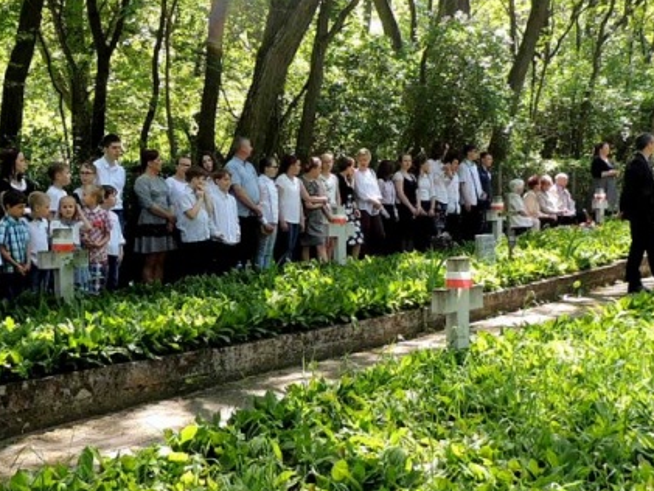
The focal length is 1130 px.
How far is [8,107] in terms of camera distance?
17.2 m

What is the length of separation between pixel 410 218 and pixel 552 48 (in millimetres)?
21279

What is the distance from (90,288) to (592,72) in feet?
75.4

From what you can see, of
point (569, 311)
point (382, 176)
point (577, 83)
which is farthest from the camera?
point (577, 83)

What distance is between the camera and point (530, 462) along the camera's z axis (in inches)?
217

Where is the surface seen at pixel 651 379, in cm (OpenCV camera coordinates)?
(207, 87, 745)

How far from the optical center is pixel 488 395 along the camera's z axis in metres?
6.94

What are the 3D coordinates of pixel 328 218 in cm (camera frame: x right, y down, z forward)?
(1, -37, 1549)

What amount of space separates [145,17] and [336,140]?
15.6 feet

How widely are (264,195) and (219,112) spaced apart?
14338mm

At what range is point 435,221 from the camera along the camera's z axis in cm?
1901

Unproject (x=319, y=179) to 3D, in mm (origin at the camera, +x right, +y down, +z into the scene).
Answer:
(-122, -928, 15987)

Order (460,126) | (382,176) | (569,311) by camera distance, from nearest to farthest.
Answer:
(569,311)
(382,176)
(460,126)

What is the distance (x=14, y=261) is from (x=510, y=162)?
16028 mm

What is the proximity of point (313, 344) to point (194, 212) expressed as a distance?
3.47 m

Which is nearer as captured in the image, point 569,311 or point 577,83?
point 569,311

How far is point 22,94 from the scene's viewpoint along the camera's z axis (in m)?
17.5

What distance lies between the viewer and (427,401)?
22.5 feet

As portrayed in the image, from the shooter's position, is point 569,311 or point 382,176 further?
point 382,176

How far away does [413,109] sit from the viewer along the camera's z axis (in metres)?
24.1

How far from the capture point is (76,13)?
20203 millimetres

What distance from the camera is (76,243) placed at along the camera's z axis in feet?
35.1

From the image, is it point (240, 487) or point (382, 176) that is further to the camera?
point (382, 176)
